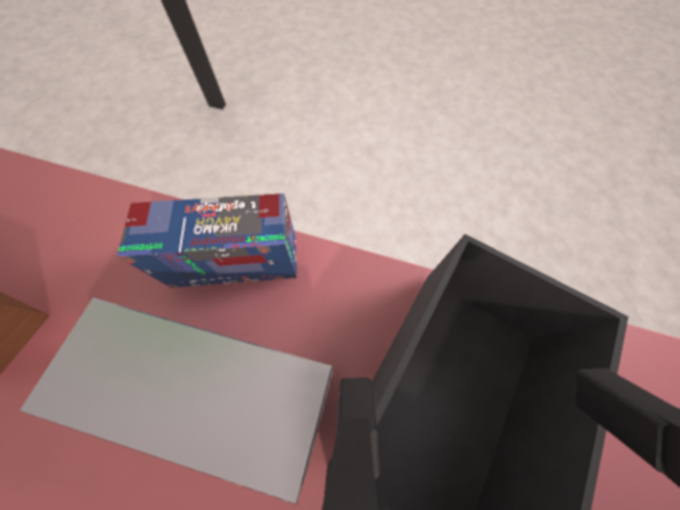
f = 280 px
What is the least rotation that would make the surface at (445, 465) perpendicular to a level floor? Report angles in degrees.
90

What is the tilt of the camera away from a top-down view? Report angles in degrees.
24

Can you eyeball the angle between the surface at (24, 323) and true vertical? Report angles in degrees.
0

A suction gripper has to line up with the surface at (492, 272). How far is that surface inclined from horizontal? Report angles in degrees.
90

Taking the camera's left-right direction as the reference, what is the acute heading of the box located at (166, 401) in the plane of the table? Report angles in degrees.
15

